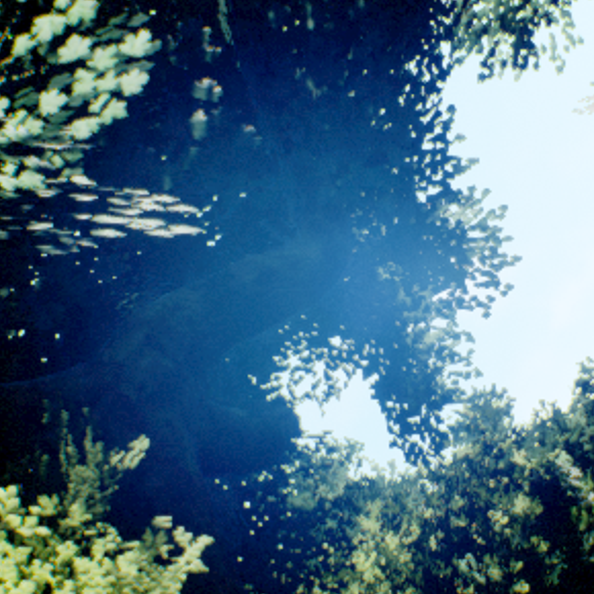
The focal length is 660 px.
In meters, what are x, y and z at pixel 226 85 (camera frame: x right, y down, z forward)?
(-1.48, -4.84, 15.41)

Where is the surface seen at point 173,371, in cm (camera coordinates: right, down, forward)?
(-232, 147, 1392)

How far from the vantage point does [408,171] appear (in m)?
21.6

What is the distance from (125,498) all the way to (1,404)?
340cm

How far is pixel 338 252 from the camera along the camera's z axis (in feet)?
57.4

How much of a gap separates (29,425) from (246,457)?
5170 mm

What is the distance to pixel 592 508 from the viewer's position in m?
39.5

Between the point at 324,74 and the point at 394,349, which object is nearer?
the point at 324,74

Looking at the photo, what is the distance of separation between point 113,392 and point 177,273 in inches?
467

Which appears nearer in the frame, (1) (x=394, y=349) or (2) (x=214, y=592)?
(2) (x=214, y=592)

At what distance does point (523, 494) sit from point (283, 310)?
29.8 m

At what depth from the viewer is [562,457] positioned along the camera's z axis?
136 ft

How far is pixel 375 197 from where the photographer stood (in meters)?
25.7

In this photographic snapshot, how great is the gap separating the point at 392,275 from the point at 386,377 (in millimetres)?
4035

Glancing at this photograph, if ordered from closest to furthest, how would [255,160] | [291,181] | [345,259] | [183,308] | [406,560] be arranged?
[183,308], [291,181], [345,259], [255,160], [406,560]

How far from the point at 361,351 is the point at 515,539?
19.1 metres

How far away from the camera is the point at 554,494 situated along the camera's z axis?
4147 centimetres

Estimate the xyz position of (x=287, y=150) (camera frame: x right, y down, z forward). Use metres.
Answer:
(-0.14, -4.41, 20.00)

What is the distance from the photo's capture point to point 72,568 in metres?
6.34

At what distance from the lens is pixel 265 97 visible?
17.0 metres

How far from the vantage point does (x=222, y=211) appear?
89.0 ft

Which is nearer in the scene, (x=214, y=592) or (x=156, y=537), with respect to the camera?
(x=156, y=537)

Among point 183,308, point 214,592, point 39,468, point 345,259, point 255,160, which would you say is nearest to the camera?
point 39,468
